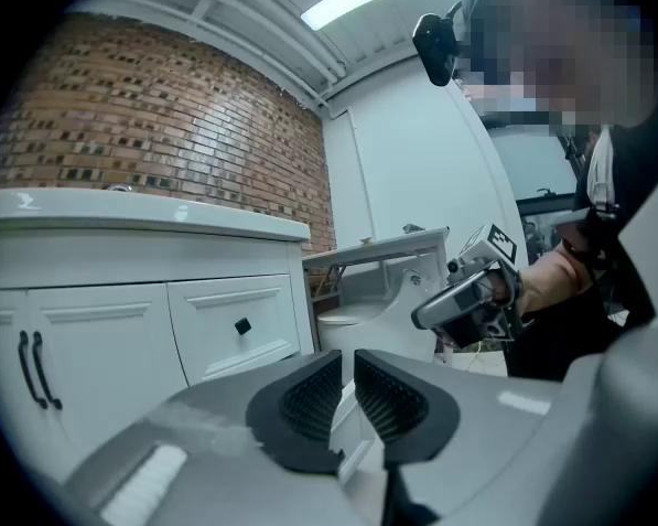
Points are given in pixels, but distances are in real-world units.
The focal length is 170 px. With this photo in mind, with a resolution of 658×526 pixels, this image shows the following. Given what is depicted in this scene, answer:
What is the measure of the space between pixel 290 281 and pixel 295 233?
0.455 ft

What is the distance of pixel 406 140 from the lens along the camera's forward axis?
1100 mm

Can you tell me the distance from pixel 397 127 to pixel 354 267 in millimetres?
1297

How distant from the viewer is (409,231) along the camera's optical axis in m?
0.589

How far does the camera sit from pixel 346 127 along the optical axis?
1.436 meters

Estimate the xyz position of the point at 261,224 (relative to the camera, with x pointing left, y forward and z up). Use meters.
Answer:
(0.162, 0.381, 0.092)

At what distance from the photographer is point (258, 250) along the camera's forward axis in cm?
40.7

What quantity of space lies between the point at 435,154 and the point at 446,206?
43.0 cm

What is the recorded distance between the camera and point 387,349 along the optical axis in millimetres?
639

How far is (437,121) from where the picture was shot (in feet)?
3.083

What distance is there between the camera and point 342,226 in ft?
4.747

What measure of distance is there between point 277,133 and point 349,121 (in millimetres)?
839

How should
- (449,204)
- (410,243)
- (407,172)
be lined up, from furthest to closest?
(407,172) → (449,204) → (410,243)

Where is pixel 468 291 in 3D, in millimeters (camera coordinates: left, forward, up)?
(-161, 154, -34)

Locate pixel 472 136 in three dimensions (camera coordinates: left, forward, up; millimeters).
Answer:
(-1054, 798, 955)

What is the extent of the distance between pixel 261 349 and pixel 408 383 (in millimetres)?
399

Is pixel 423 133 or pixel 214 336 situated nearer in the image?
pixel 214 336

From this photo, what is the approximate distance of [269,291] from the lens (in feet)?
1.344

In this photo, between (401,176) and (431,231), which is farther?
(401,176)

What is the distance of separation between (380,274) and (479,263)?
1.056 metres

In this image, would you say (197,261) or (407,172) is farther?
(407,172)

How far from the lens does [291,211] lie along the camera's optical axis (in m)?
1.129

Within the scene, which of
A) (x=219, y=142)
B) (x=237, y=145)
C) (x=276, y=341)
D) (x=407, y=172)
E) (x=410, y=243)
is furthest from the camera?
(x=407, y=172)
